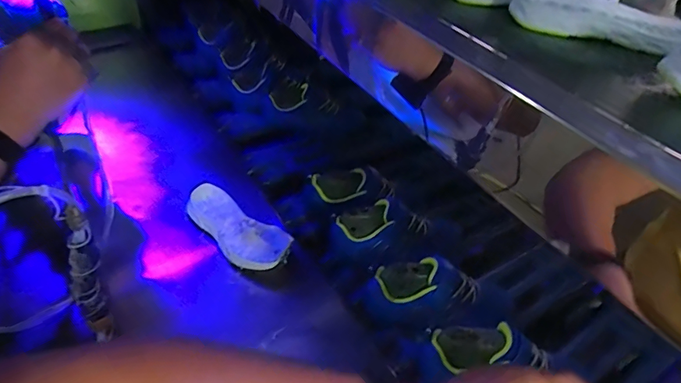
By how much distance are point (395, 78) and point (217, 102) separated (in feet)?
1.161

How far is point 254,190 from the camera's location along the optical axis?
76.5 centimetres

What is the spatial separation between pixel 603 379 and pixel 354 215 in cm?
37.7

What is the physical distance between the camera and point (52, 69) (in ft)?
1.748

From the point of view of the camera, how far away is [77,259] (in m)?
0.423

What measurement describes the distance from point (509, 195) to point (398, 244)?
1.171 ft

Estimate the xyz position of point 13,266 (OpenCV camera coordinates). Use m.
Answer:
(-0.467, 0.107, 0.653)

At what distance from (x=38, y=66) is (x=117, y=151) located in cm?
22.5

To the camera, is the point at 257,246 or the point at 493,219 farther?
the point at 493,219

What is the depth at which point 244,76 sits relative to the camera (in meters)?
0.921

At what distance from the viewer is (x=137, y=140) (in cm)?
76.2

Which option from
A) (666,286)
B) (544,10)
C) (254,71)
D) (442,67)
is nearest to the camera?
(544,10)

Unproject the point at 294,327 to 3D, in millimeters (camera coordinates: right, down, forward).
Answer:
(-54, 162, 544)

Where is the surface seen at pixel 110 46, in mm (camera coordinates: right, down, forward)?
(-445, -282, 889)

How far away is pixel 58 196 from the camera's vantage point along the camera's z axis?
0.360 m

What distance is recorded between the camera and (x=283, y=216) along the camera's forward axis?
74.3cm

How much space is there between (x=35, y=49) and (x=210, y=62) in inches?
24.81

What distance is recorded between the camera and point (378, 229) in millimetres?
640

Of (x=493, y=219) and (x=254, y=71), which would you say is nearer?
(x=493, y=219)

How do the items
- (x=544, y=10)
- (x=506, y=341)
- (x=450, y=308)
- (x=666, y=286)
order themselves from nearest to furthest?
(x=544, y=10), (x=506, y=341), (x=450, y=308), (x=666, y=286)

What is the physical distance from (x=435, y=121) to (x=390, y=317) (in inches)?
16.67

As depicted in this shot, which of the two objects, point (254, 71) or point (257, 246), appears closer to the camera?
point (257, 246)

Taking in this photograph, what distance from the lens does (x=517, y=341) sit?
514 mm
